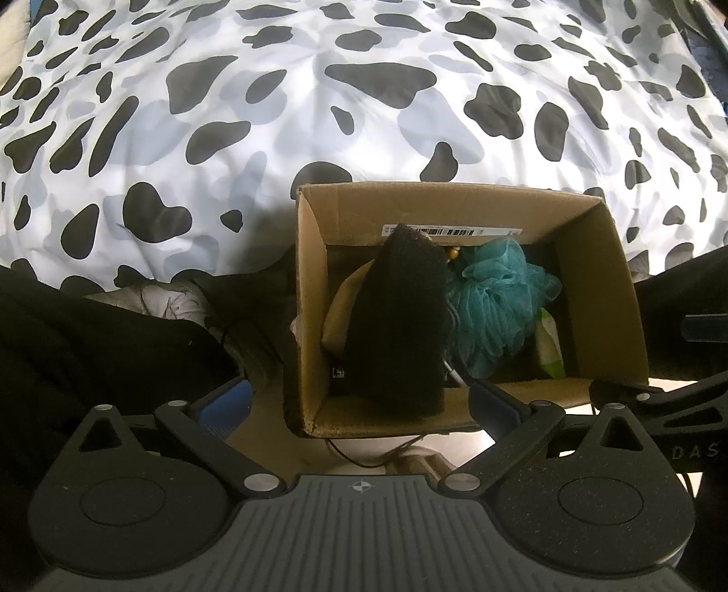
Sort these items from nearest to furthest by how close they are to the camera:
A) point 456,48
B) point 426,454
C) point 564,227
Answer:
1. point 564,227
2. point 456,48
3. point 426,454

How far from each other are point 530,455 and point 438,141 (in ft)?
0.876

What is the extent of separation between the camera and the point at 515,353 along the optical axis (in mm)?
285

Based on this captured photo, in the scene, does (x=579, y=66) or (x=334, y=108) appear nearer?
(x=334, y=108)

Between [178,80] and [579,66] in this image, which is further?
[579,66]

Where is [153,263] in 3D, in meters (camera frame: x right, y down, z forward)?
(-0.210, -0.033, 0.293)

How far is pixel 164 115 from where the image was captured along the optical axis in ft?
0.819

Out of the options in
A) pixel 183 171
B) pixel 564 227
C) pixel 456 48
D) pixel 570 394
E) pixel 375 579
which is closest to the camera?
pixel 375 579

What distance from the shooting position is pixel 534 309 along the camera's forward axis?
0.278m

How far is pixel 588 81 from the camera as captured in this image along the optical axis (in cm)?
30.8

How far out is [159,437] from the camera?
0.261 ft

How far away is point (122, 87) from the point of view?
10.44 inches

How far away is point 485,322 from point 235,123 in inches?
10.78

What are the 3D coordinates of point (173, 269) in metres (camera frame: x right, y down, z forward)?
(-0.191, -0.027, 0.304)

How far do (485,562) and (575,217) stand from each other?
0.306 meters

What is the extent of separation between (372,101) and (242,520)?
0.309 m

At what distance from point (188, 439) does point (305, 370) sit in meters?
0.121

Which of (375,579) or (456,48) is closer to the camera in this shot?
(375,579)

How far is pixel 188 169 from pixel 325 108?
0.423 feet

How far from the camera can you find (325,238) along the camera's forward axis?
28.3cm

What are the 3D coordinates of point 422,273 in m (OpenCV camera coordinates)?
(0.039, -0.015, 0.226)

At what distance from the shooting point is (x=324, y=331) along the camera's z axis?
24.9cm

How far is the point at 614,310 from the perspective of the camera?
233 millimetres
